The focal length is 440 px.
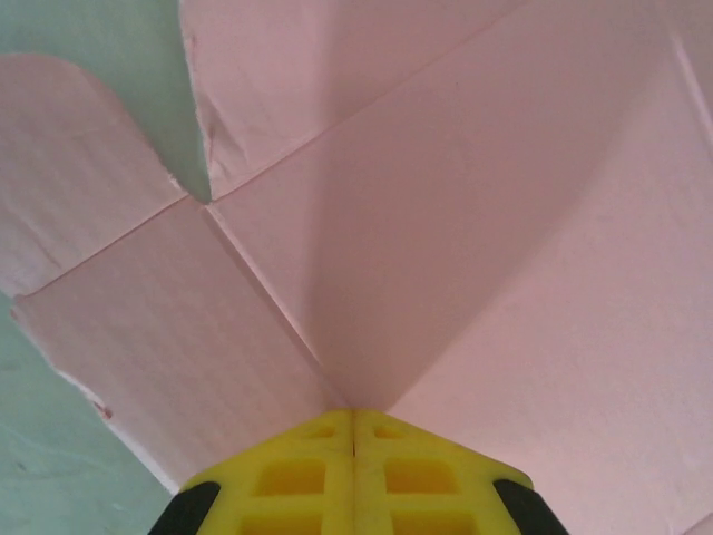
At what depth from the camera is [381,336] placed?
97 millimetres

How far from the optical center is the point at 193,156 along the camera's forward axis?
0.273 ft

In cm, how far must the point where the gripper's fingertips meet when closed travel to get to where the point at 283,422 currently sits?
1.5

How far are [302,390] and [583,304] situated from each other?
7.1 centimetres

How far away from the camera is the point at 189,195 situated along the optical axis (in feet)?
0.276

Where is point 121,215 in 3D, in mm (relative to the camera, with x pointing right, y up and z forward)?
(-43, 10, 82)

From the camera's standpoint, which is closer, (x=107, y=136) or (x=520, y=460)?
(x=107, y=136)

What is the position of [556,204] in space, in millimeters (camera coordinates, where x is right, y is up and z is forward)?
(48, 15, 102)

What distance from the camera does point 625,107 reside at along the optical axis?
0.103 metres

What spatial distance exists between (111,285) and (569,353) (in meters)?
0.105

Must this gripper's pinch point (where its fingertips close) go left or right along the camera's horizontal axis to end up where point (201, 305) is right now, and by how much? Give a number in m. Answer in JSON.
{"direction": "left", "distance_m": 0.031}

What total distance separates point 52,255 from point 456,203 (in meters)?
0.081

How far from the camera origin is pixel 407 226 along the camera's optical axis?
0.311 ft

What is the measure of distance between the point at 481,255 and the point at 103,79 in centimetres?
8.4

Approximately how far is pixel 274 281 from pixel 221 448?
37mm

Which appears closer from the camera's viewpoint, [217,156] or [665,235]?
[217,156]

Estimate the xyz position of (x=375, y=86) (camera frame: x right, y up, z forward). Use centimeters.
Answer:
(0.5, 3.7, 9.0)

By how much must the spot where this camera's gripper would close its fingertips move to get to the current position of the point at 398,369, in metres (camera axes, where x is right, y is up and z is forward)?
(0.010, 0.013, 0.006)

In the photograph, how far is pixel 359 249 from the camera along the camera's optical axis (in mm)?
93

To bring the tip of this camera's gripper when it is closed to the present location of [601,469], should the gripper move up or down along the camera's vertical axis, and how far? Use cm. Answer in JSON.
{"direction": "down", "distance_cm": 1.8}

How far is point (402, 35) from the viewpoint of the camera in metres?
0.089

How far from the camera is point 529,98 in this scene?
0.320ft

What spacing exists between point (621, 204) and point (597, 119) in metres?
0.021

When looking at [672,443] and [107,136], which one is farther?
[672,443]

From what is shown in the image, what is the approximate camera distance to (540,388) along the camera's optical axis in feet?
0.354
